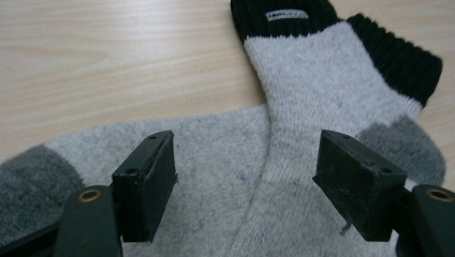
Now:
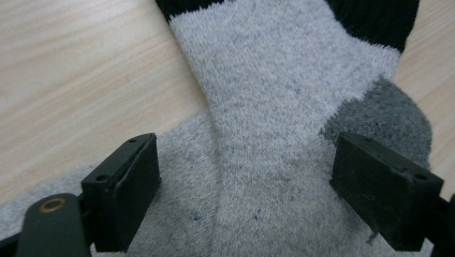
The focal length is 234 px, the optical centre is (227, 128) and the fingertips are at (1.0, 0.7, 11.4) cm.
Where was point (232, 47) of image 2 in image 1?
[293, 65]
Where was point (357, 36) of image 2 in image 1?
[389, 84]
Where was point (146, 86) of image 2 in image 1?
[215, 79]
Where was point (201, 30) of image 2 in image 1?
[270, 49]
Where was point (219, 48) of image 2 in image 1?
[283, 63]
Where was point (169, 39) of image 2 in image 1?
[238, 54]
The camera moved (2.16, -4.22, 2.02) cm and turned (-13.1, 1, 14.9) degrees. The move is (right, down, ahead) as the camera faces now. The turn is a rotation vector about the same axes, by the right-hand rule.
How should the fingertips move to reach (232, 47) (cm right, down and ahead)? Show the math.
Match in image 1: (293, 65)
Lens distortion: small
Corrected for the turn = (293, 65) rotated by (13.1, -1, -14.9) degrees = (268, -13)
Disparity in y = -13 - 47 = -60 px
Pixels from centre = -13 - 128 = -141 px
Depth = (focal length * move down - pixels from centre * move ahead) / disparity = (234 * (-4.22) - (-141) * 2.02) / (-60) = (-987.48 - (-284.82)) / (-60) = -702.66 / (-60) = 11.7 cm
Right of the camera = (x - centre x) * depth / focal length = (232 - 227) * 11.7 / 234 = 0.2 cm
Down from the camera = (y - centre y) * depth / focal length = (47 - 128) * 11.7 / 234 = -4.0 cm
From the fingertips = (right, down, depth) - fingertips = (0.2, -4.0, 11.7) - (1.0, 0.7, 11.4) = (-0.8, -4.7, 0.3) cm
Would the fingertips close on that exact spot? no
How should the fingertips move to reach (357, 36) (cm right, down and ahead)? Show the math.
Match in image 1: (389, 84)
Lens distortion: small
Corrected for the turn = (389, 84) rotated by (13.1, -1, -14.9) degrees = (373, -18)
Disparity in y = -18 - 36 = -54 px
Pixels from centre = -18 - 128 = -146 px
Depth = (focal length * move down - pixels from centre * move ahead) / disparity = (234 * (-4.22) - (-146) * 2.02) / (-54) = (-987.48 - (-294.92)) / (-54) = -692.56 / (-54) = 12.8 cm
Right of the camera = (x - centre x) * depth / focal length = (357 - 227) * 12.8 / 234 = 7.1 cm
Down from the camera = (y - centre y) * depth / focal length = (36 - 128) * 12.8 / 234 = -5.0 cm
From the fingertips = (right, down, depth) - fingertips = (7.1, -5.0, 12.8) - (1.0, 0.7, 11.4) = (6.1, -5.7, 1.4) cm
Would the fingertips close on that exact spot? no
